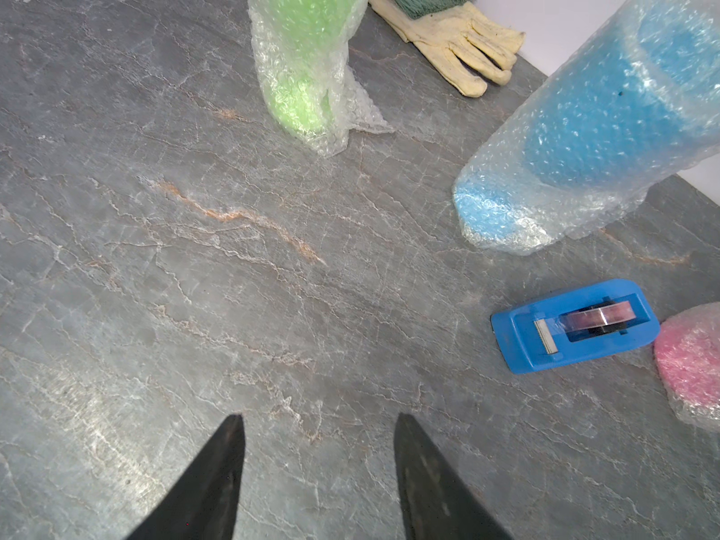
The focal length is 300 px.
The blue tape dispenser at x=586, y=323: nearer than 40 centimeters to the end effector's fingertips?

yes

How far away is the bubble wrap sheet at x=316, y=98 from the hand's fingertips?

26.3 centimeters in a straight line.

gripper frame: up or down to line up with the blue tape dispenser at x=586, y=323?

It's down.

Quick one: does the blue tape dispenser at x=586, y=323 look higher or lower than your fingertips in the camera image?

The blue tape dispenser at x=586, y=323 is higher in the camera image.

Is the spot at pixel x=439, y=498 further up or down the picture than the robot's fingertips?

The spot at pixel x=439, y=498 is further down in the picture.

